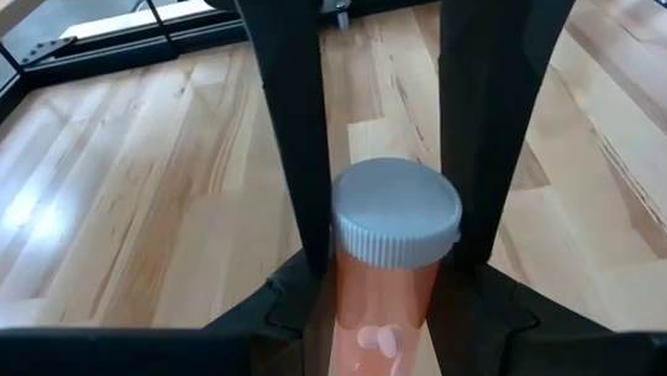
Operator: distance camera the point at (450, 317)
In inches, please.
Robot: 3.2 in
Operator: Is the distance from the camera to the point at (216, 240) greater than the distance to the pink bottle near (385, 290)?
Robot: yes
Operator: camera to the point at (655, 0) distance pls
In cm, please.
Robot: 37.7 cm
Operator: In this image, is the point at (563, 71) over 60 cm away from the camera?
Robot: no
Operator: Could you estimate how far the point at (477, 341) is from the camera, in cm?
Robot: 6.9 cm
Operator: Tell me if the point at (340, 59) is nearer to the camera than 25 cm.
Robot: no
